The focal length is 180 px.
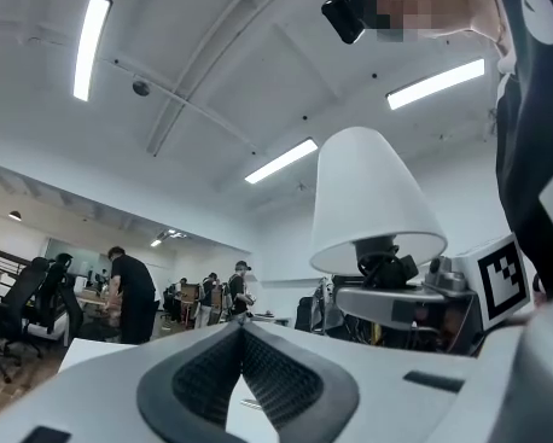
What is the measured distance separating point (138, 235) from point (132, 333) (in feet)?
13.565

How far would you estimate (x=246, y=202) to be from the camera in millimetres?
4026

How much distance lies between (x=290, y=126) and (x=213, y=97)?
3.615 ft

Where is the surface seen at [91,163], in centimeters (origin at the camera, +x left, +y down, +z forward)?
(269.6, -96.5, 183.4)

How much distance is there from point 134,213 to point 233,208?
199.9 centimetres

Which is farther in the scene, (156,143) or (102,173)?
(156,143)

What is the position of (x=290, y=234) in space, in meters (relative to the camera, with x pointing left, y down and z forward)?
(-0.277, 0.260, 3.622)

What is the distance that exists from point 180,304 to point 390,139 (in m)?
6.357

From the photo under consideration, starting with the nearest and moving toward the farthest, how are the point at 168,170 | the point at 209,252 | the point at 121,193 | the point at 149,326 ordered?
the point at 149,326 < the point at 121,193 < the point at 168,170 < the point at 209,252

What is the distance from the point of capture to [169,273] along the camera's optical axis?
4.978 m

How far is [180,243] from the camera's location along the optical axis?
551.3cm

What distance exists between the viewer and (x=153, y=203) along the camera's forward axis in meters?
2.536

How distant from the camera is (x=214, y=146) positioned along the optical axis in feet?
9.058

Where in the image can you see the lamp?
[374,209]

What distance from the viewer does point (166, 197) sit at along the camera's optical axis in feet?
8.948

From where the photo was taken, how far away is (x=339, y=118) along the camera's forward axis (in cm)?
232.4

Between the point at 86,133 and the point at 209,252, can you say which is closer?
the point at 86,133

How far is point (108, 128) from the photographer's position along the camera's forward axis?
2.071 metres
